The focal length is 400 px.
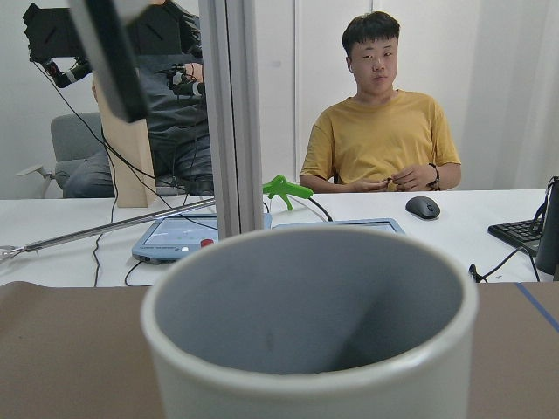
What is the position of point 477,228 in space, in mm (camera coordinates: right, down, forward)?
(496, 51, 1017)

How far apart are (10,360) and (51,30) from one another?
0.90m

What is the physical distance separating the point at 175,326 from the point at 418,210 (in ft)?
3.47

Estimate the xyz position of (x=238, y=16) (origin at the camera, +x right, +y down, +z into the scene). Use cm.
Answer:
(-4.9, -22.0, 46.2)

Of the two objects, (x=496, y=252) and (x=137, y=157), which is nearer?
(x=496, y=252)

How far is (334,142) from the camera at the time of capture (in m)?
1.57

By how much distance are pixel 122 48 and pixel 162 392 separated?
0.341ft

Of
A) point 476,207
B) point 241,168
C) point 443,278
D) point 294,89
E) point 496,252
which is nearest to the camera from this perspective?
point 443,278

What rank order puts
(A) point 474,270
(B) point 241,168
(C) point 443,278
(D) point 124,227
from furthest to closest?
(D) point 124,227
(A) point 474,270
(B) point 241,168
(C) point 443,278

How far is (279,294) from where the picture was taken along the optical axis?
140 mm

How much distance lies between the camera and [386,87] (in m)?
1.48

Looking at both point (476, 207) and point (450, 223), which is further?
point (476, 207)

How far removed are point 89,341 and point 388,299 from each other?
18.81 inches

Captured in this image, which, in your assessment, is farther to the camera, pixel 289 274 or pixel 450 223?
pixel 450 223

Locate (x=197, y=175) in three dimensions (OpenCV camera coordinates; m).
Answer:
(-0.291, -0.117, 1.422)

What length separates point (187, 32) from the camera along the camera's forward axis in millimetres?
1055

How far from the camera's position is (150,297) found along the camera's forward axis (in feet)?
0.36

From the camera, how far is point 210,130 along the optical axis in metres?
0.50

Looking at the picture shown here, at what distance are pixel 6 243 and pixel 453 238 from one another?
1.11 metres

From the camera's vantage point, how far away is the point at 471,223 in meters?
1.05

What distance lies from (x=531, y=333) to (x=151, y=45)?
1020mm

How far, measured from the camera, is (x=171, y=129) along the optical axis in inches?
58.86

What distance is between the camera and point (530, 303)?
551 millimetres
